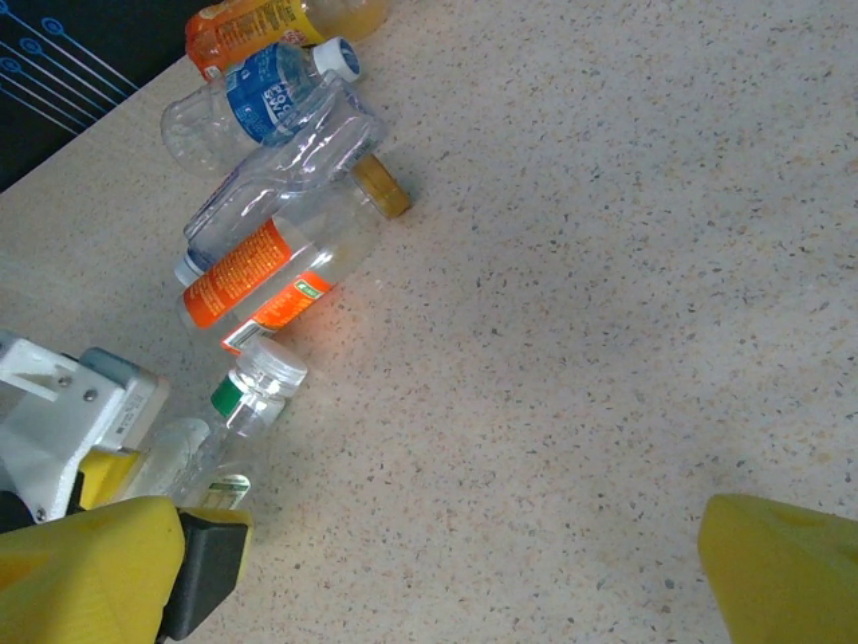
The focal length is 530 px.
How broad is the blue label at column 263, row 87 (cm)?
It measures about 5.8 cm.
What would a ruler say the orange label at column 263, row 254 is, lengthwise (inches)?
around 2.9 in
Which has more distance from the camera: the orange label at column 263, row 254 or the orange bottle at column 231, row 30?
It would be the orange bottle.
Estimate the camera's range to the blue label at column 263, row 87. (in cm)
I'd say 36.2 cm.
